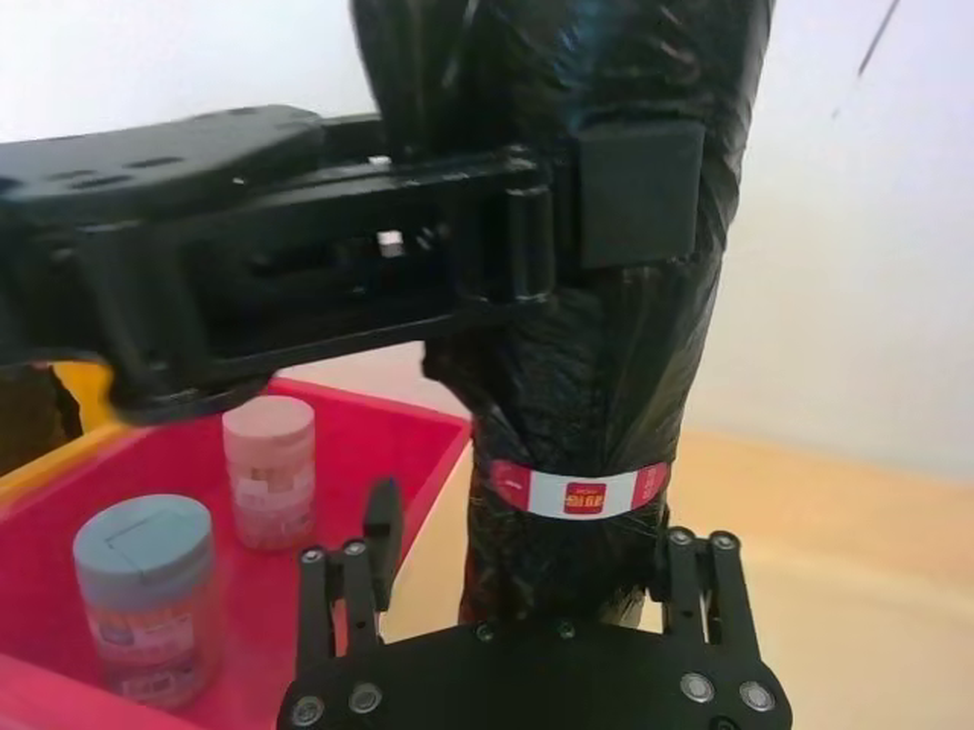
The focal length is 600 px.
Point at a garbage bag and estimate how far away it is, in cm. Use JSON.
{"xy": [572, 391], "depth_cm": 10.5}
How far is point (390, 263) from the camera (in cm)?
8.9
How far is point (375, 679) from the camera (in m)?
0.09
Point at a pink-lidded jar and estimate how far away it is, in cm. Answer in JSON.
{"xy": [268, 434], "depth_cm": 32.3}
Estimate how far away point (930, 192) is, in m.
0.36
